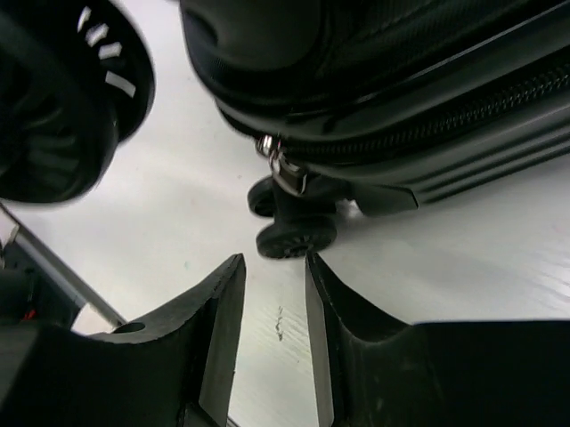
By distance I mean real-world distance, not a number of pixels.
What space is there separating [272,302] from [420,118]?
0.17 m

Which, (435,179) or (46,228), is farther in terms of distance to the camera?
(46,228)

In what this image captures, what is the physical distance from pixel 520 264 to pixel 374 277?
0.08 m

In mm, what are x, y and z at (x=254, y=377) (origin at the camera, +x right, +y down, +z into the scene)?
(-21, 111, 240)

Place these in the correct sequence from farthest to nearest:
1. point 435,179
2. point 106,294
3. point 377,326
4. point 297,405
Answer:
point 106,294, point 297,405, point 435,179, point 377,326

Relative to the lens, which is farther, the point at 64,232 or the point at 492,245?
the point at 64,232

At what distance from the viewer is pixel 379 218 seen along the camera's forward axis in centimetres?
23.2

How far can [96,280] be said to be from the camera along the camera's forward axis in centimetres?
35.7

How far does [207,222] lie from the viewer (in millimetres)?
305

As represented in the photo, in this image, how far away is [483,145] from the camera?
133 millimetres

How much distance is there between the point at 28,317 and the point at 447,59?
461 millimetres

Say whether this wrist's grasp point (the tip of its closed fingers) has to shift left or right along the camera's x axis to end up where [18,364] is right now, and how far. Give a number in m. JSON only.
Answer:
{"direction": "left", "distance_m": 0.019}

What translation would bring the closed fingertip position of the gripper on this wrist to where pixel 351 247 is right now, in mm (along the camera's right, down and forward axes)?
(48, 2, 86)

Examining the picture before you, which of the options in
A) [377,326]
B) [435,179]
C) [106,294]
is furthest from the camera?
[106,294]

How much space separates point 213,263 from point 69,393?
0.26 meters

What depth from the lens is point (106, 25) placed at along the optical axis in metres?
0.10

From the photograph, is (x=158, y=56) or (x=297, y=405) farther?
(x=158, y=56)

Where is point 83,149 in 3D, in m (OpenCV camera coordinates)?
(-0.058, -0.019, 0.102)

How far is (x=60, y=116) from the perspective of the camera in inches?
3.68

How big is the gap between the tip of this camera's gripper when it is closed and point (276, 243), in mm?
59

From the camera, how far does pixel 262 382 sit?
0.775 feet

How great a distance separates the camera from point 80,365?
39 mm

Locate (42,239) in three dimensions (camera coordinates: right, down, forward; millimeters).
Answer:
(-299, 30, 433)

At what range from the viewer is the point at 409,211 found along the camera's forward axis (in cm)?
22.4

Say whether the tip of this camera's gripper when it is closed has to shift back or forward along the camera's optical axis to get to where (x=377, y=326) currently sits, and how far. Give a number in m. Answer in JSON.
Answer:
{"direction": "back", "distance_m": 0.074}

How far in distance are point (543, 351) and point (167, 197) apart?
33.8 centimetres
